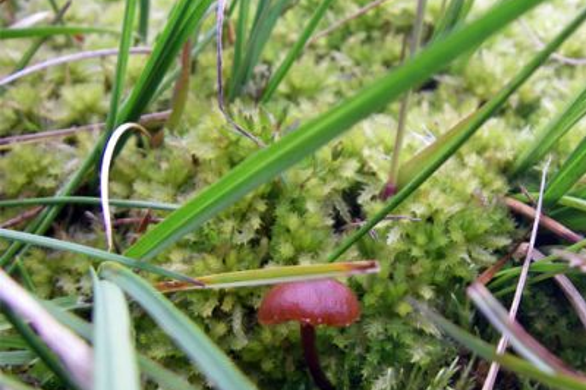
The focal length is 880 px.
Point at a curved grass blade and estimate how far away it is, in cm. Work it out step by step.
Pixel: (273, 276)
Endpoints: (156, 288), (378, 264)
Apparent span = √((378 - 156)² + (288 - 264)²) = 223 px
Real span ≈ 4.4 cm
Depth = focal length × real span / apparent span = 880 × 4.4 / 223 = 17.4 cm
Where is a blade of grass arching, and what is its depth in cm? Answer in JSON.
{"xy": [478, 118], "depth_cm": 16.8}
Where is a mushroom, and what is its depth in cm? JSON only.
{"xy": [311, 315], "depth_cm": 17.3}
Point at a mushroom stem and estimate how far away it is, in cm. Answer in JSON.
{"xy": [315, 361], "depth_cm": 19.3}
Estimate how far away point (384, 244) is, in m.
0.21
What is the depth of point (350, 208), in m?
0.23
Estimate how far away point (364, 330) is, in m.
0.20
